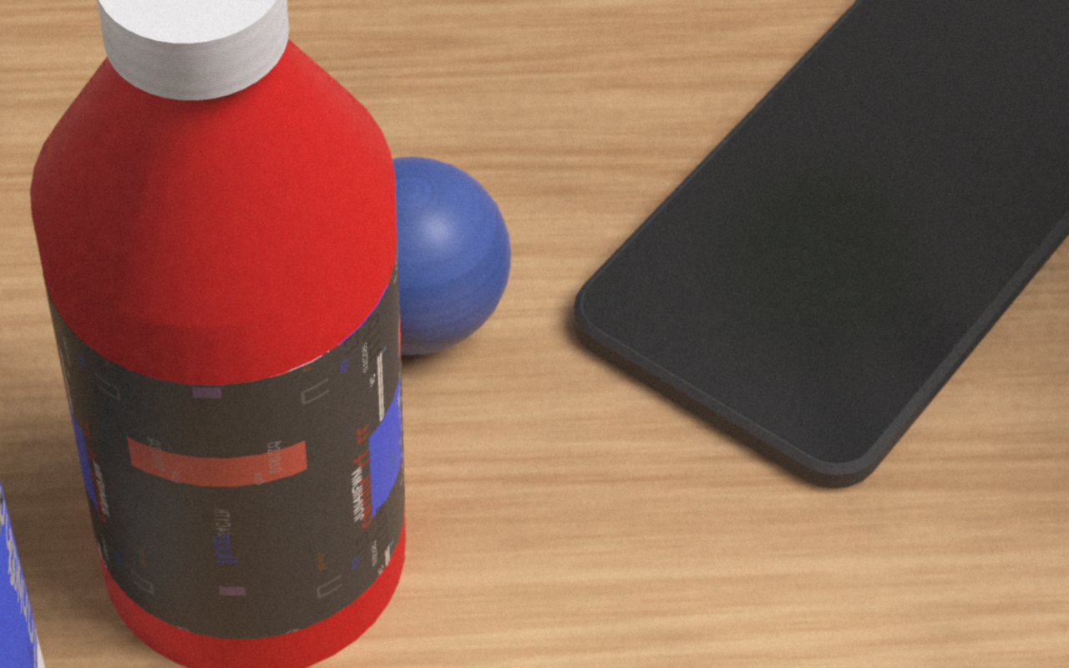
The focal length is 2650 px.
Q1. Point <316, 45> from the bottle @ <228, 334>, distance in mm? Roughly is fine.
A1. It's about 208 mm.

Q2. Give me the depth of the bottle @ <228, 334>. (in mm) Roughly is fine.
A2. It's about 443 mm away.

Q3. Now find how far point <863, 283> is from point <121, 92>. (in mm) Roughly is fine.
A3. 212 mm or so.

